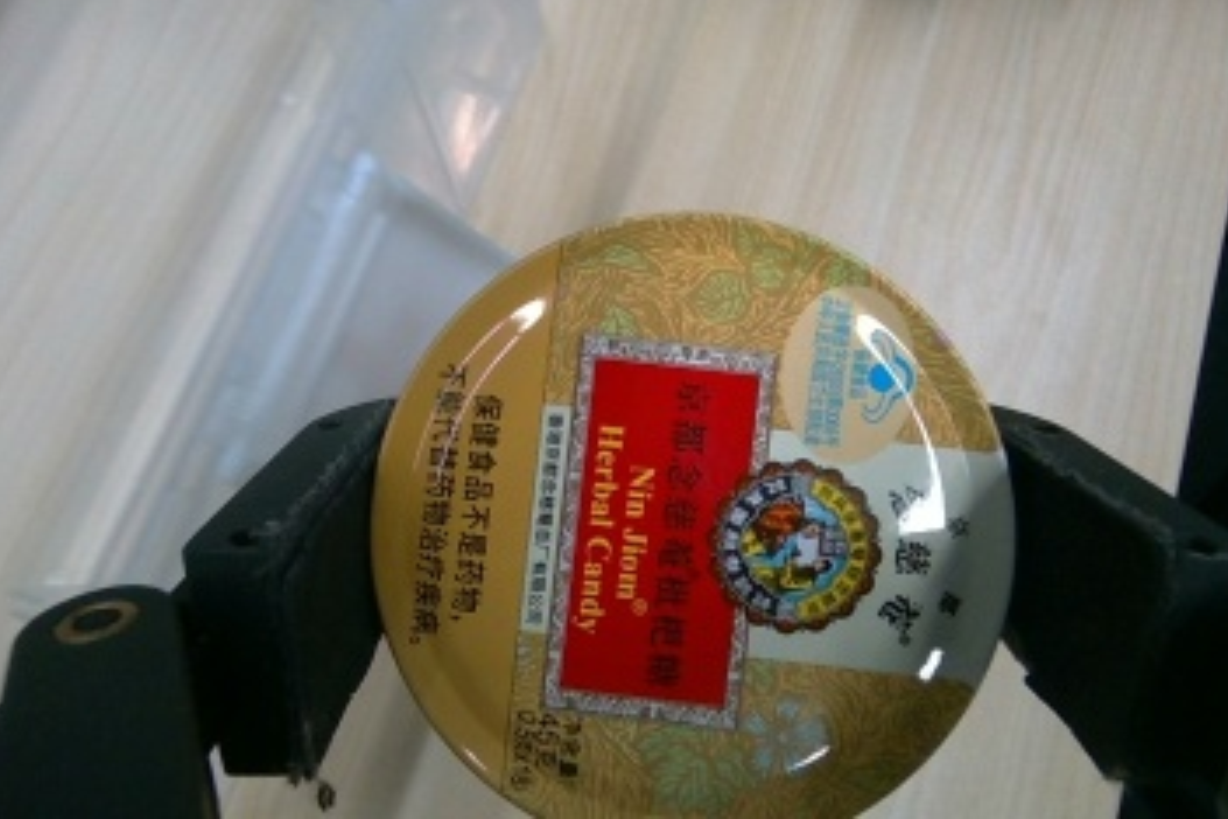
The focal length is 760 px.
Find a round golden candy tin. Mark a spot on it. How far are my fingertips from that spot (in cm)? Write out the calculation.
Where the fingertips would meet: pixel (673, 449), depth ≈ 11.4 cm
Round golden candy tin: pixel (694, 551), depth ≈ 7.9 cm
Forward = object depth - fingertip depth = 7.9 - 11.4 = -3.5 cm
Right of the fingertips ≈ -0.1 cm
Down from the fingertips ≈ 0.8 cm
Distance = sqrt(forward^2 + right^2 + down^2) = sqrt((-3.5)^2 + (-0.1)^2 + 0.8^2) = 3.6 cm
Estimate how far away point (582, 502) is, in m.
0.079
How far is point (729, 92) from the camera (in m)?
0.253
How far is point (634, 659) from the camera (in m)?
0.078
